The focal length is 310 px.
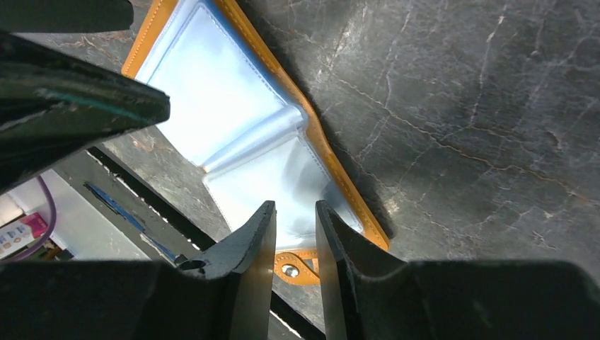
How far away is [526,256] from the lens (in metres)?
0.120

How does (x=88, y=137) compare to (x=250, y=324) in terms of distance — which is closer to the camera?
(x=250, y=324)

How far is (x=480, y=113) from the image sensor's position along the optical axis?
10.3 centimetres

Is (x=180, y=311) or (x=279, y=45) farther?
(x=279, y=45)

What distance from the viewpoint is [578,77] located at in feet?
0.278

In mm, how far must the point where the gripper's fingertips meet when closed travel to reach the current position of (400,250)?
58

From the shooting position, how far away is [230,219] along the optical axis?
0.203 metres

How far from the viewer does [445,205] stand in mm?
127

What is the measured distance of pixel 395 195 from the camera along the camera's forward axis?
0.454 ft

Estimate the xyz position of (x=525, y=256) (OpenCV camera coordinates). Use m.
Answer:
(0.090, 0.034, 0.120)

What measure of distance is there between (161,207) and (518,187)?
288mm

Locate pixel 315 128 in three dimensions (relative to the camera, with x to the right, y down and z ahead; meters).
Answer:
(0.008, -0.019, 0.139)

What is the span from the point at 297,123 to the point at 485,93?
0.072 m

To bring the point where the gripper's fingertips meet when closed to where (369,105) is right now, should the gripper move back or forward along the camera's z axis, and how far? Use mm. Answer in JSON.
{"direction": "back", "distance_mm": 27}

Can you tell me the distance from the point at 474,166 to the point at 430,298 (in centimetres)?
9.7

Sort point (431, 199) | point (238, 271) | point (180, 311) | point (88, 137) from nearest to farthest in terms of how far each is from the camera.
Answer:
point (180, 311) → point (238, 271) → point (88, 137) → point (431, 199)

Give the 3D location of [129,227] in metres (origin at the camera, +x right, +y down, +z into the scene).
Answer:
(-0.201, 0.067, 0.362)

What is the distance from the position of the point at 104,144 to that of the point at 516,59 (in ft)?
1.050

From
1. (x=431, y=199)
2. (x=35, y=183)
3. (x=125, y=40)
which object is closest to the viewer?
(x=431, y=199)

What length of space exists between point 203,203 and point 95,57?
131 millimetres

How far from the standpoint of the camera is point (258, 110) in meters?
0.144

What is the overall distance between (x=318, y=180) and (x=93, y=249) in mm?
563

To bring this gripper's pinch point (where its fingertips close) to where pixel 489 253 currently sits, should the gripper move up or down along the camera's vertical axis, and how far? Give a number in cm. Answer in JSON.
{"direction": "down", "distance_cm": 1.8}

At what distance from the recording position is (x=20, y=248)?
629 millimetres

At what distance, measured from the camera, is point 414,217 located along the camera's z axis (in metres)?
0.139

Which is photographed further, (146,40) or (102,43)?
(102,43)

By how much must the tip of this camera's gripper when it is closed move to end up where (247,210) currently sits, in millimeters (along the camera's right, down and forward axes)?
(-30, 7, 38)
